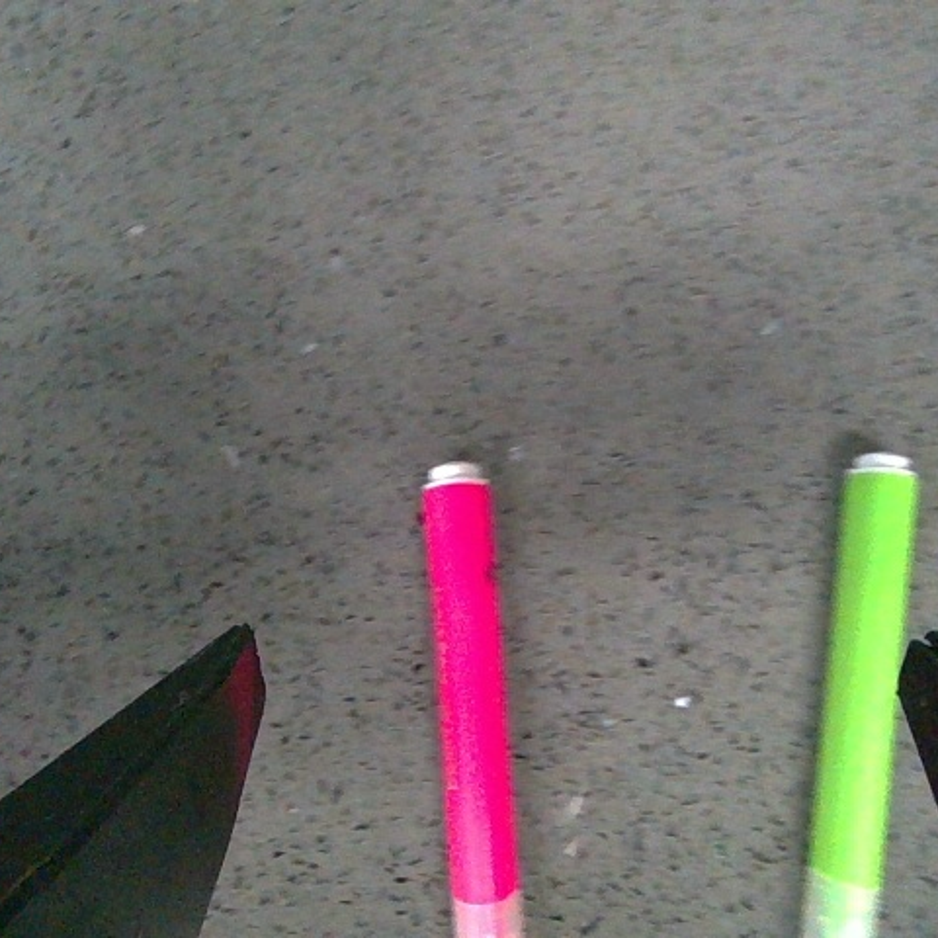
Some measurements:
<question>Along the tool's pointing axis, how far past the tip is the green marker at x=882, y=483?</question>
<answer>roughly 76 mm</answer>
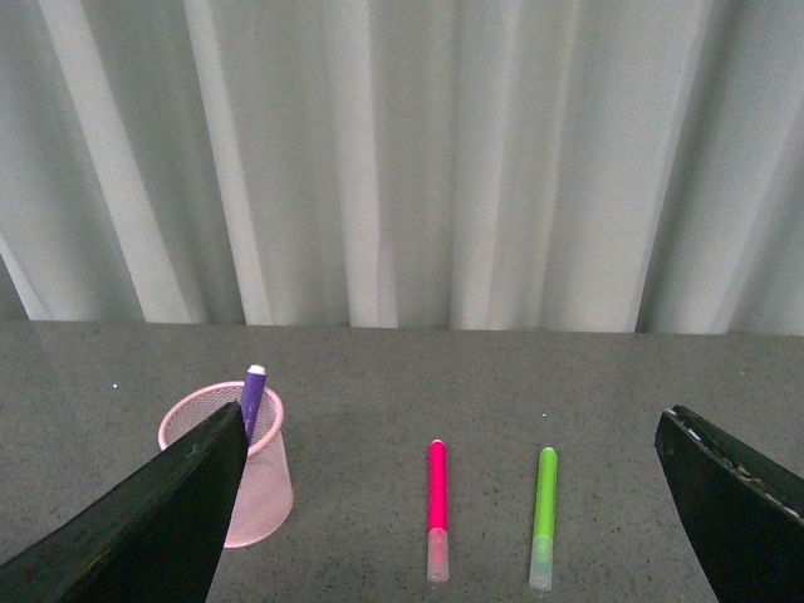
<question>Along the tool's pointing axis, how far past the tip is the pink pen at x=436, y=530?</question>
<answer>roughly 173 mm</answer>
